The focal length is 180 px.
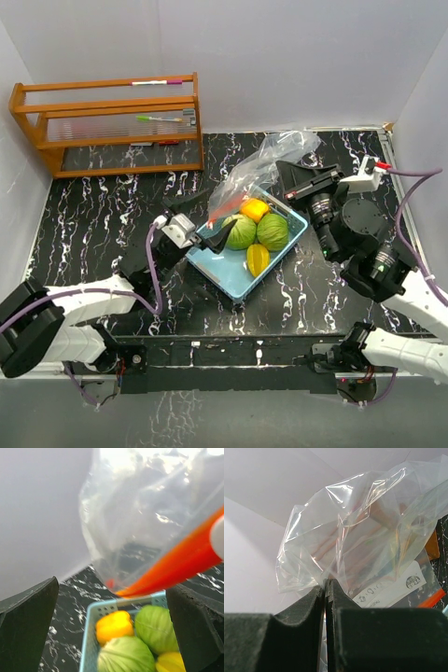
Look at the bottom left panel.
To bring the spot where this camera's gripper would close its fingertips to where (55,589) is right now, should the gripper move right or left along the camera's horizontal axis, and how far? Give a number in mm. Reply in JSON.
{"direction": "left", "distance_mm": 44}

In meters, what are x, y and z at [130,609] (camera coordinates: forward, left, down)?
(0.422, -0.043, 0.115)

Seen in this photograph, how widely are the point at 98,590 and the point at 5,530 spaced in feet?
1.12

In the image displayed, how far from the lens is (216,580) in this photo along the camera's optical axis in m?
0.55

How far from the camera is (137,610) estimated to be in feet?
1.39

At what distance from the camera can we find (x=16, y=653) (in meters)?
0.09

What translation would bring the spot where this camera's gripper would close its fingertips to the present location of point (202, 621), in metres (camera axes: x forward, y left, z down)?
(-0.062, -0.045, 0.010)

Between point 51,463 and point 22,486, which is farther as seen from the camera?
point 51,463

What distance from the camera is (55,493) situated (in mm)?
638

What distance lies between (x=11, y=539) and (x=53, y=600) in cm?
51.2

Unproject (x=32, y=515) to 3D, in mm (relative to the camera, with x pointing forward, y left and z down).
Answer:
(597, 260, -144)

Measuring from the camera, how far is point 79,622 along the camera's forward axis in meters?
0.49

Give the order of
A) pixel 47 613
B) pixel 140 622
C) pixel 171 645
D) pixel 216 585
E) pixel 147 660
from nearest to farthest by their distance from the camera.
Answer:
pixel 47 613, pixel 147 660, pixel 171 645, pixel 140 622, pixel 216 585

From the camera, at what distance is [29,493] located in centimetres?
57.7

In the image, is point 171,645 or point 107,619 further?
point 107,619

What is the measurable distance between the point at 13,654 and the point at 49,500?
0.62 m

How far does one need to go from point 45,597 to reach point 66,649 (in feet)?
1.16

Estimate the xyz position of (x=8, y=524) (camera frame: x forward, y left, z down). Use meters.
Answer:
(0.552, 0.314, -0.108)

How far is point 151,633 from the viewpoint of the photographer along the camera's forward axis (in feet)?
1.06

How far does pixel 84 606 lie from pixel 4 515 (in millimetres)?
361

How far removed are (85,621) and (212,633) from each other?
0.45 m

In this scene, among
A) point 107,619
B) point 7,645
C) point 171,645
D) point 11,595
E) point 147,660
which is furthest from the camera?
point 11,595

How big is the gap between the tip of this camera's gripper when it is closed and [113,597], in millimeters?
421

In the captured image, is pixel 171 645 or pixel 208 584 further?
pixel 208 584

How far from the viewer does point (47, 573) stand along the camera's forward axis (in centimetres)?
67.2

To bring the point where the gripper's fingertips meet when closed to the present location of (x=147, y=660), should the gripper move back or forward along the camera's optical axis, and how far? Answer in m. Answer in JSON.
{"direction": "forward", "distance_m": 0.144}

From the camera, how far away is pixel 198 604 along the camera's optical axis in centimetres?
9.2
